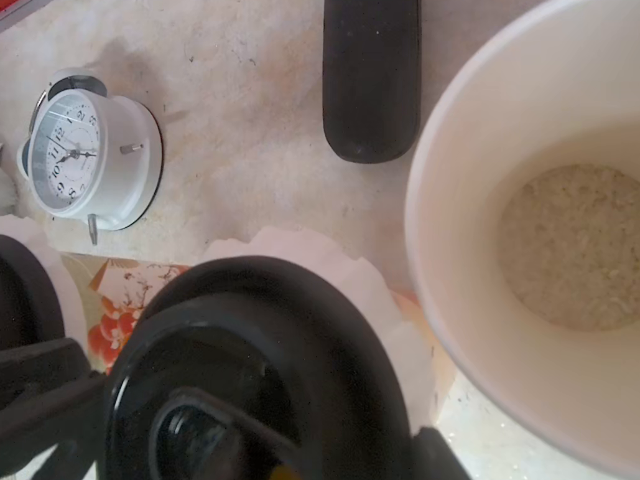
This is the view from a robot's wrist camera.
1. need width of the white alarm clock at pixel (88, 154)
12.6 centimetres
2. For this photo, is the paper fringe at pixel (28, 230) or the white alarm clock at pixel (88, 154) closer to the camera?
The paper fringe
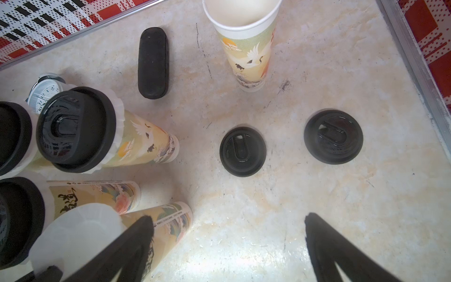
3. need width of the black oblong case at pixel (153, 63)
6.6 centimetres
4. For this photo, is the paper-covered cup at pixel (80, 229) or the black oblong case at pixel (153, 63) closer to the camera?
The paper-covered cup
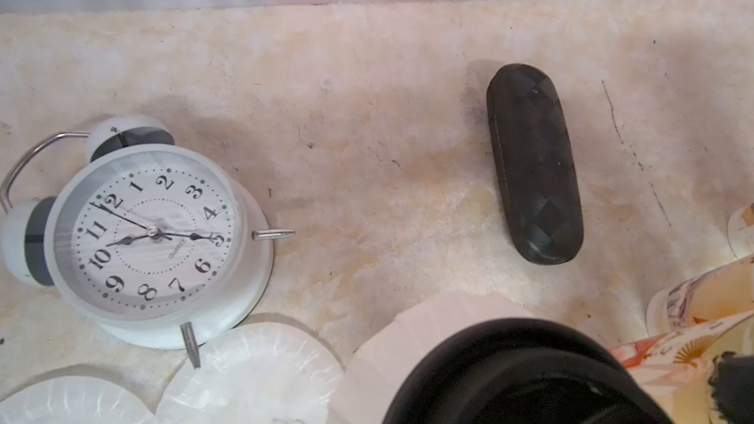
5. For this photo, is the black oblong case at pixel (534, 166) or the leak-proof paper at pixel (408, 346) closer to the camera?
The leak-proof paper
